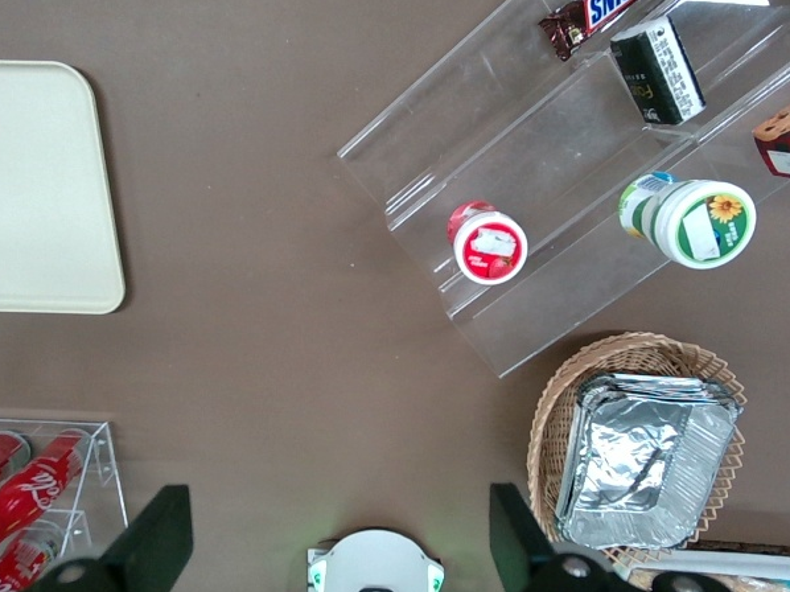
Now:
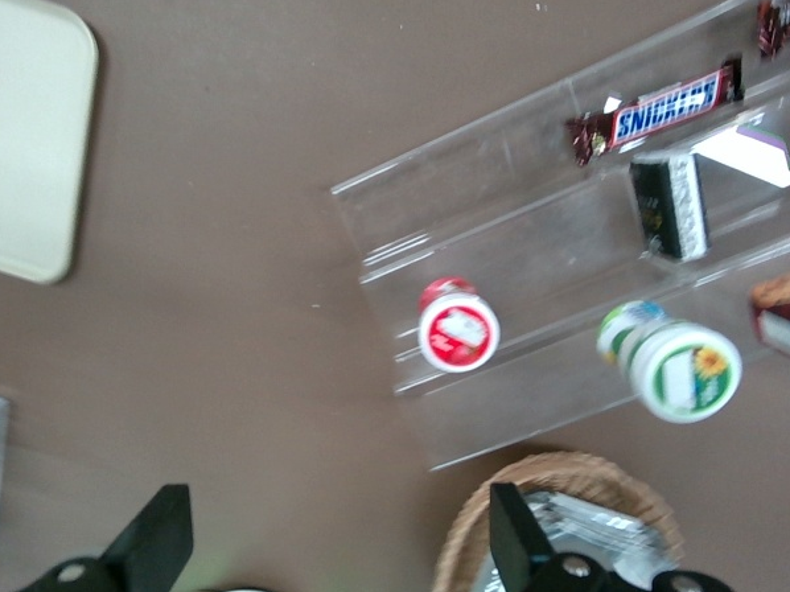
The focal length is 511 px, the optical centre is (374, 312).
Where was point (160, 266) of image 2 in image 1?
[204, 269]
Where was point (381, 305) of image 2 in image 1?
[411, 247]
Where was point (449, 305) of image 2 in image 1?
[476, 227]
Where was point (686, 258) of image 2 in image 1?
[684, 121]
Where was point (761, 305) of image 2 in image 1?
[766, 141]
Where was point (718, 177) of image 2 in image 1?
[698, 34]
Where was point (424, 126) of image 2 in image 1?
[406, 68]
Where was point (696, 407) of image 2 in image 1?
[722, 252]
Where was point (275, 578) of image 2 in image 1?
[383, 515]
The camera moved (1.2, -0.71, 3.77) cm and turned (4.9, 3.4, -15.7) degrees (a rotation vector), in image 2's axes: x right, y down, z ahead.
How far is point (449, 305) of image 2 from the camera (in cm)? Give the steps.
In image 1: (476, 227)
Lens distortion: small
Without the rotation = (476, 227) rotated by (-4.9, -3.4, 15.7) degrees = (457, 298)
Parallax in x = 457 − 449 = 8 px, too small to triangulate
Depth ≈ 35.0 cm
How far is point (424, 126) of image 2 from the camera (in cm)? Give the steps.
In image 1: (406, 68)
Lens distortion: small
Without the rotation = (406, 68) rotated by (-4.9, -3.4, 15.7) degrees = (432, 133)
Parallax in x = 432 − 424 = 8 px, too small to triangulate
Depth ≈ 48.0 cm
